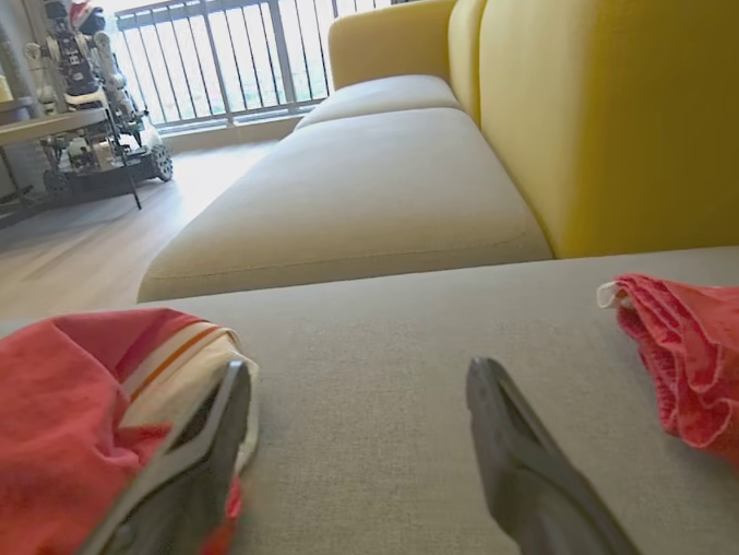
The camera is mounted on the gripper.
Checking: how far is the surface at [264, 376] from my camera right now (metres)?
0.342 metres.
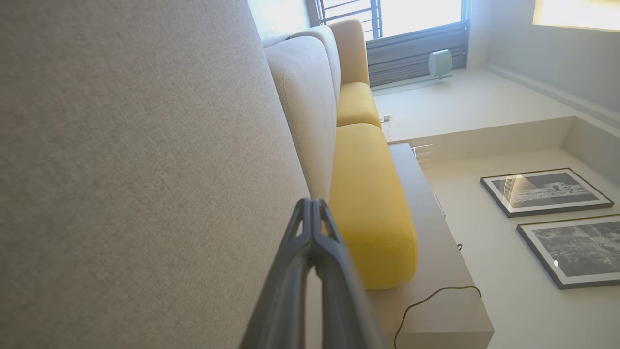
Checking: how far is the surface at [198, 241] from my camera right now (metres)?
0.186 metres.
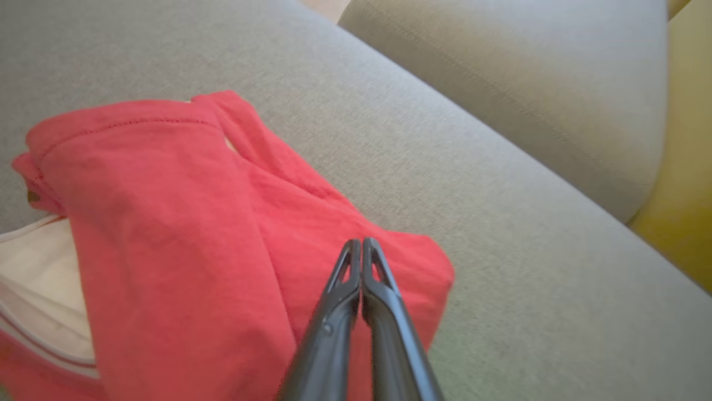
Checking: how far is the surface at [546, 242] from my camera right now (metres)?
0.204 metres.
